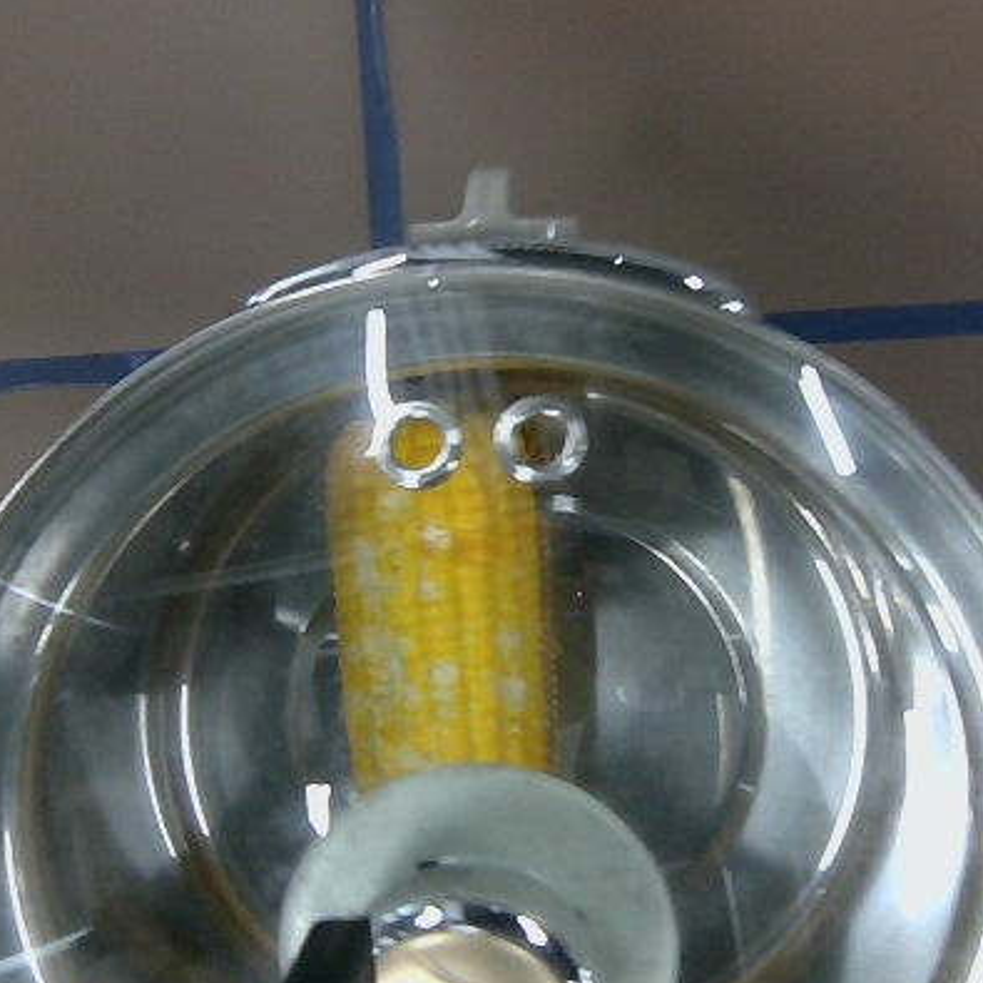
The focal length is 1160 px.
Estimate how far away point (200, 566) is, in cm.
27.4
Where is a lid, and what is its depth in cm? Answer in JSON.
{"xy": [469, 506], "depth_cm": 25.9}
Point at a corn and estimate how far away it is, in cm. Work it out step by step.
Location: (446, 650)
Edge pixels: (337, 610), (543, 592)
Size in the image = √((543 - 337)² + (610 - 592)²) = 207 px
Real size ≈ 4.8 cm
Depth = focal length · real size / size in the image = 1160 · 4.8 / 207 = 26.9 cm
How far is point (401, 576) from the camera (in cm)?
26.1
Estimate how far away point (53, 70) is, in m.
0.344
